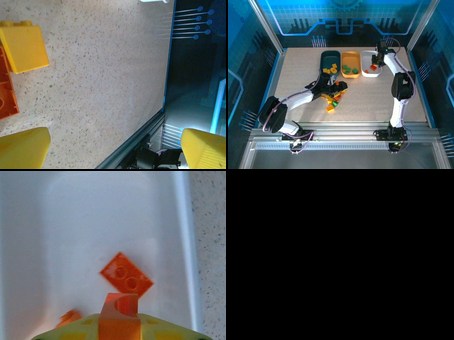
[request] Which is nearer to us in this shot, the orange lego at pixel (123, 305) or the white tray at pixel (22, 241)?
[reply] Looks like the orange lego.
[request] What's the distance to point (72, 256) from the camera position?
[reply] About 7.8 inches.
[request] Tell me the distance between the camera and point (169, 237).
[reply] I'd estimate 7.5 inches.
[request] In this image, is point (183, 280) over 10 inches away from the camera? (Y/N)
[reply] N
[request] Estimate the camera's range to point (24, 316).
[reply] 6.3 inches from the camera.
[request] am i right that point (201, 186) is further from camera than point (94, 330)
(Y/N)
[reply] Y
[request] What's the camera's distance to point (62, 327)?
[reply] It's about 2.8 inches away.
